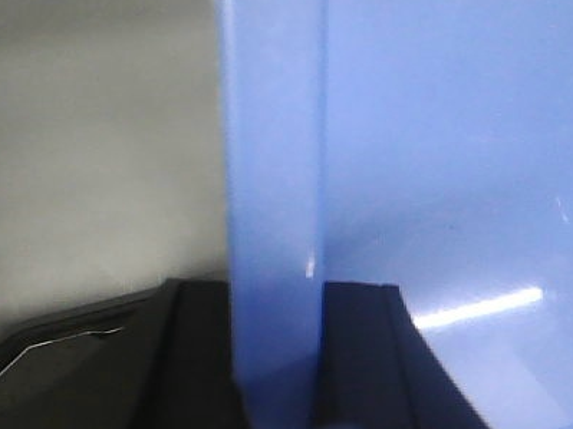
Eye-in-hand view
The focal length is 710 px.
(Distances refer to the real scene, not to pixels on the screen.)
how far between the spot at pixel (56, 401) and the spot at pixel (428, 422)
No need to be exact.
0.04 m
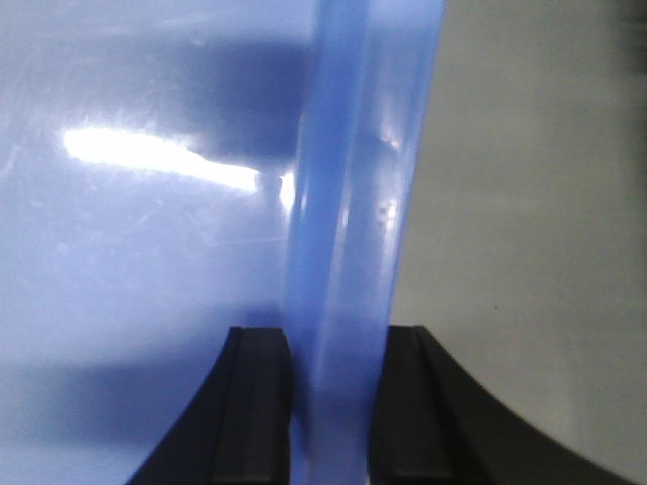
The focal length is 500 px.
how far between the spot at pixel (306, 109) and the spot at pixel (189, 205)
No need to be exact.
0.04 m
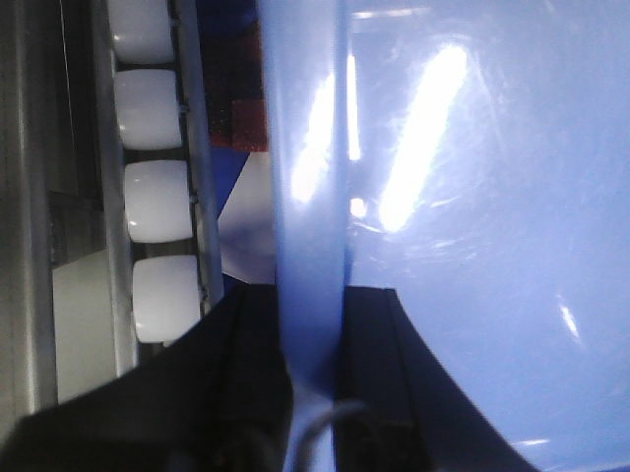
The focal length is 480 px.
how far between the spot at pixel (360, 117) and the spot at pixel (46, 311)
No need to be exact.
0.14 m
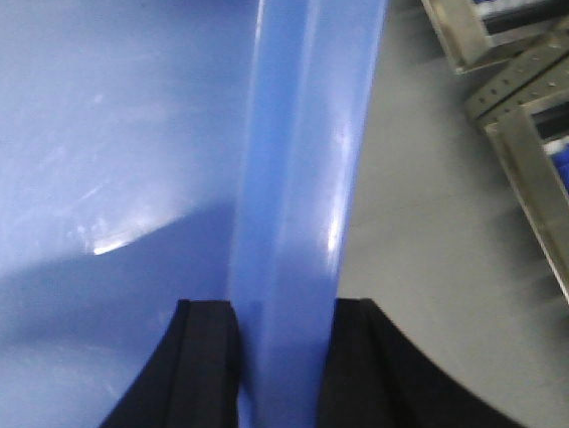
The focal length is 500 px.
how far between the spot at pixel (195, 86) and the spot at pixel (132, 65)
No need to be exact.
0.02 m
